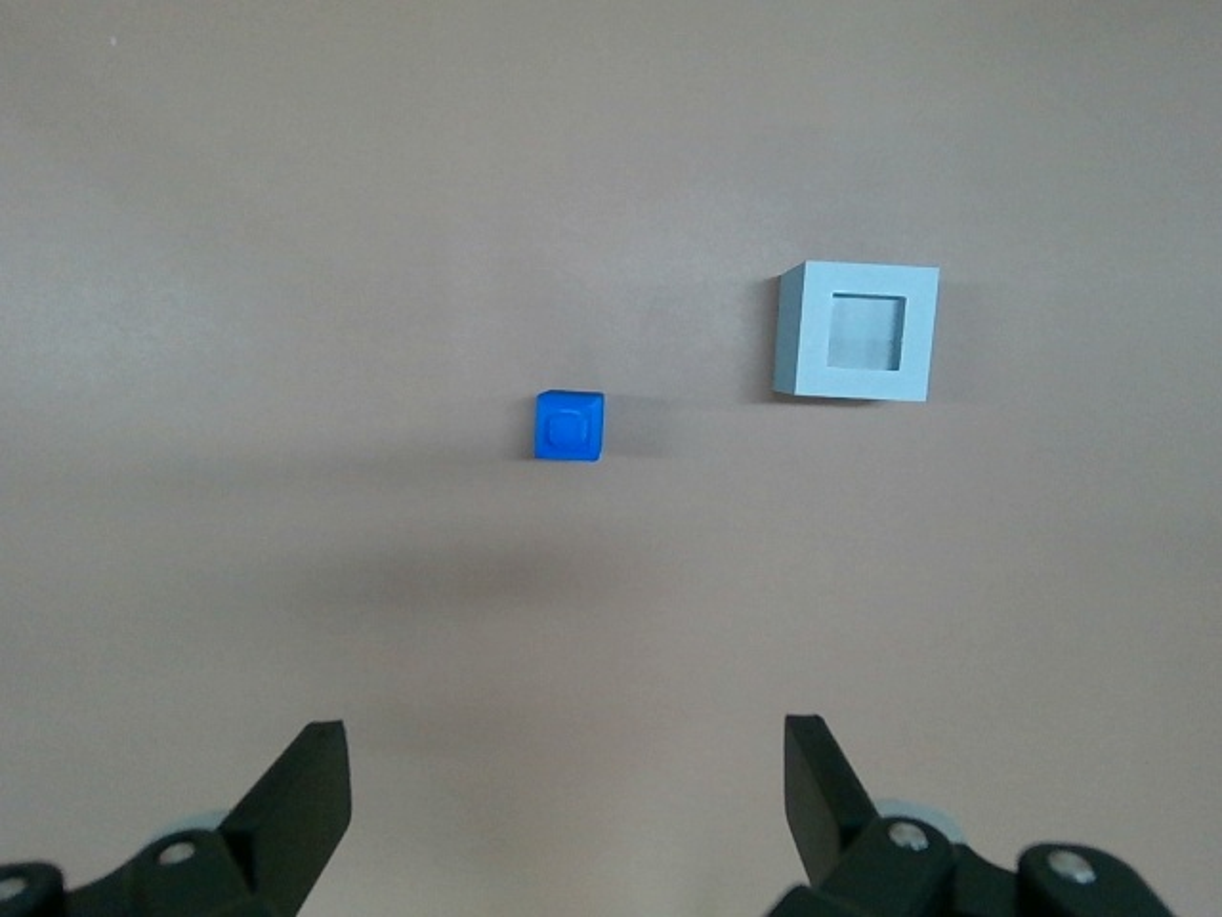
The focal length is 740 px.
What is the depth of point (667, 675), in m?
0.61
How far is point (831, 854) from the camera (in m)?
0.11
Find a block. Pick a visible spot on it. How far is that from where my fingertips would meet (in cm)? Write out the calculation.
Where the fingertips would meet: at (573, 712), depth ≈ 15.5 cm
Block: at (854, 323), depth ≈ 50.3 cm
Ahead = object depth − fingertip depth = 50.3 − 15.5 = 34.8 cm
Right of the fingertips ≈ 17.1 cm
Down from the fingertips ≈ -14.6 cm
Straight-line distance = √(ahead² + right² + down²) = √(34.8² + 17.1² + (-14.6)²) = 41.4 cm
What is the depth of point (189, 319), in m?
0.58
